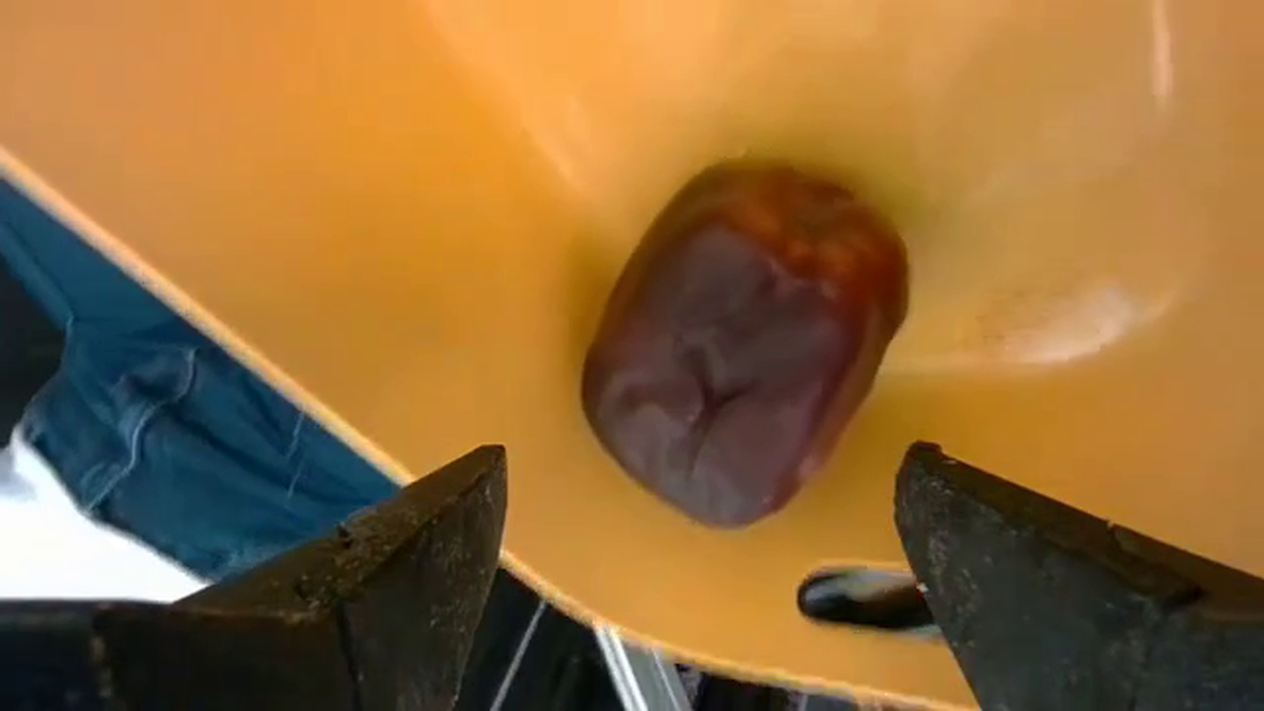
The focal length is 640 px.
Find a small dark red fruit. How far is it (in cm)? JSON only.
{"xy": [745, 370], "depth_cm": 13.0}
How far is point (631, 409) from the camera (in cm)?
14.3
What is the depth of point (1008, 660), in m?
0.077
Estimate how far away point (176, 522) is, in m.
0.465
